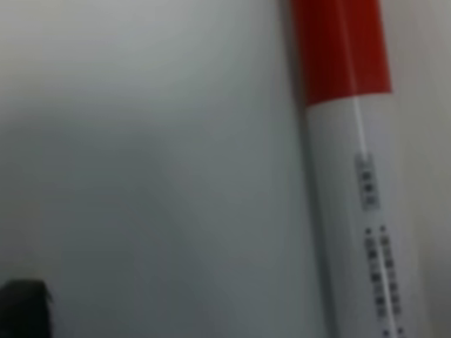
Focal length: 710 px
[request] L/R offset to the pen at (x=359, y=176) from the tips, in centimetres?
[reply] right by 1.3
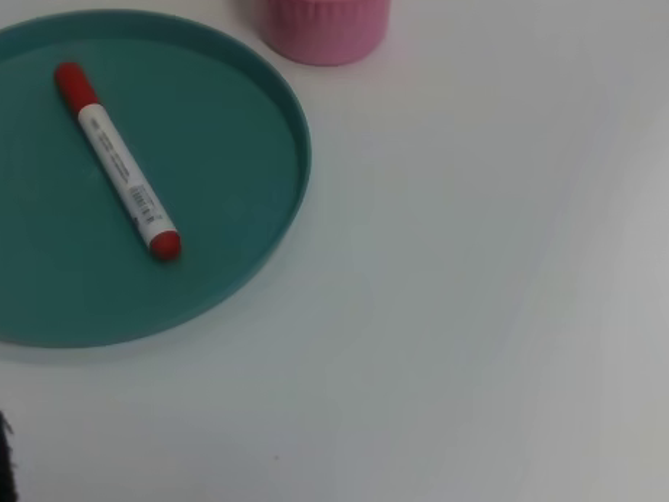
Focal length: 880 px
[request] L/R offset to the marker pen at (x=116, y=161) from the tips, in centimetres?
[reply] left by 12.3
